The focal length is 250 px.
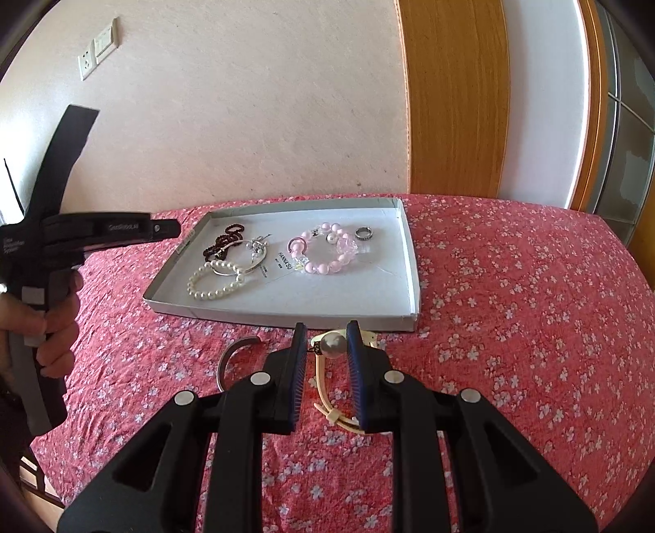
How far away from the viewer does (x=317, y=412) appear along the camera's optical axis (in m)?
0.161

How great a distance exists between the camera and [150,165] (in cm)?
38.3

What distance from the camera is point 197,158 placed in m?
0.383

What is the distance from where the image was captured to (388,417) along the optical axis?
0.060 m

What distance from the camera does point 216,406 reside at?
0.214 feet

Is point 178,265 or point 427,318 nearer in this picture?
point 427,318

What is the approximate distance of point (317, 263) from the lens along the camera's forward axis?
0.890 ft

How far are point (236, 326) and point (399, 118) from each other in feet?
1.126

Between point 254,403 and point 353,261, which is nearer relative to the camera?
point 254,403

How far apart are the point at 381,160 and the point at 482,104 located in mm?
186

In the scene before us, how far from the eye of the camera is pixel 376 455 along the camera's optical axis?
131mm

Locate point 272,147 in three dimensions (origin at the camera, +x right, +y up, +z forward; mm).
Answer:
(-91, 197, 376)

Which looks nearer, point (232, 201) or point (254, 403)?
point (254, 403)

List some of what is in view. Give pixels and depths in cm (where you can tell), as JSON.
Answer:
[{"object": "shallow grey tray", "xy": [403, 283], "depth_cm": 24.1}, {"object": "pink bead bracelet", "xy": [327, 250]}, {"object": "ring", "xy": [362, 233]}, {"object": "grey metal bangle", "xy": [231, 356]}, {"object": "red floral cloth", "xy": [511, 311], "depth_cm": 19.3}, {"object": "big pearl", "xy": [332, 345], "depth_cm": 11.1}]

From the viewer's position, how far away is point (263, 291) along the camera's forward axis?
25.5 centimetres

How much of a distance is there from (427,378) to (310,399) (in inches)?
3.51

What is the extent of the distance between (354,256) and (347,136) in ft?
0.647

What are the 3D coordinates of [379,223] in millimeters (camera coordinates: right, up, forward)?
(66, 56, 313)
